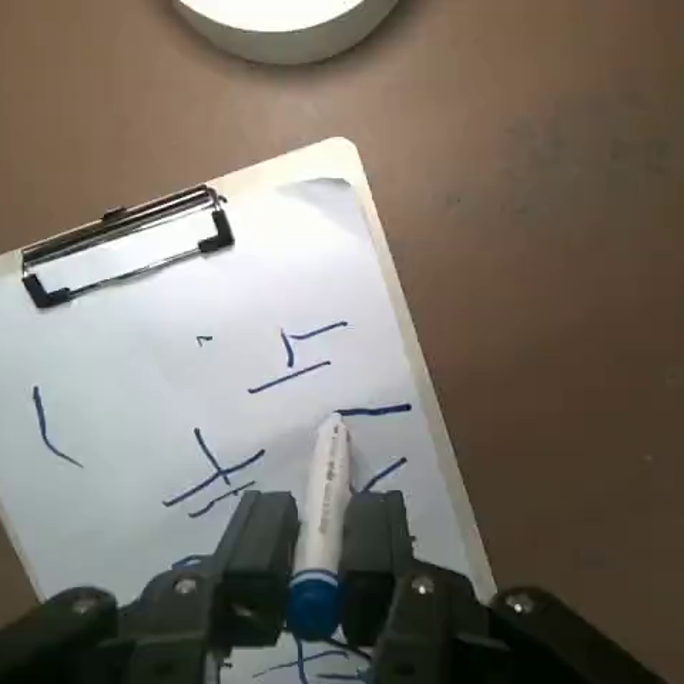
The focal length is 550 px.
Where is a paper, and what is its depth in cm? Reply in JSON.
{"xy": [118, 409], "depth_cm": 26.0}
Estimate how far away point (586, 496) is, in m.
0.271
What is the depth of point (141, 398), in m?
0.259
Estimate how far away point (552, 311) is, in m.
0.255
